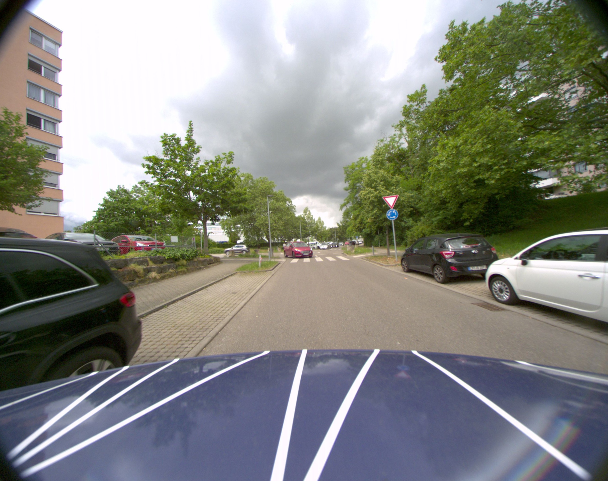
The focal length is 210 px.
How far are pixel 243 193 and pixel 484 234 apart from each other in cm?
1789

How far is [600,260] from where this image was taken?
2937 mm

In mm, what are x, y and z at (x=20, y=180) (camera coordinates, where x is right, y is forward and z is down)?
(-7564, 5673, -1652)

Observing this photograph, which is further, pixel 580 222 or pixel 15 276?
pixel 580 222

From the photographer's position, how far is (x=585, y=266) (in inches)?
149

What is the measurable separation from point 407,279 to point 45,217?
3116 cm

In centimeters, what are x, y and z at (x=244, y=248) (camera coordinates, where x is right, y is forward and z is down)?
(-970, 3431, 89)

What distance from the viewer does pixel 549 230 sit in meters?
12.3

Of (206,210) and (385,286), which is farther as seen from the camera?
(206,210)

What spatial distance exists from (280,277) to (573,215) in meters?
18.7

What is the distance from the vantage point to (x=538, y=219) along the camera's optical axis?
14.9 m

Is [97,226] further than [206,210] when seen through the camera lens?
Yes

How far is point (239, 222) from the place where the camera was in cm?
5432

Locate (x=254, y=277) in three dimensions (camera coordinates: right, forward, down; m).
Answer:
(-2.38, 10.03, 1.63)

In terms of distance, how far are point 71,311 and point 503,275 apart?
21.4ft

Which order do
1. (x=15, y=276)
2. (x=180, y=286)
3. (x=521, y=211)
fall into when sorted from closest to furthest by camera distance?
(x=15, y=276) → (x=180, y=286) → (x=521, y=211)

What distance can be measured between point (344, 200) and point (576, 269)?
39.2 metres

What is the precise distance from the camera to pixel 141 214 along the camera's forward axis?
49.8 m

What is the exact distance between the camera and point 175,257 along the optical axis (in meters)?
10.5

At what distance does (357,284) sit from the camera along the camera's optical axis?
7914 mm

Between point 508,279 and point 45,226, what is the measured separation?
3278 cm

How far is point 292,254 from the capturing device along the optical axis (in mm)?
20495

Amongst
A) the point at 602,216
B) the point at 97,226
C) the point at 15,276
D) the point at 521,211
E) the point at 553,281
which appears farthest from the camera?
the point at 97,226
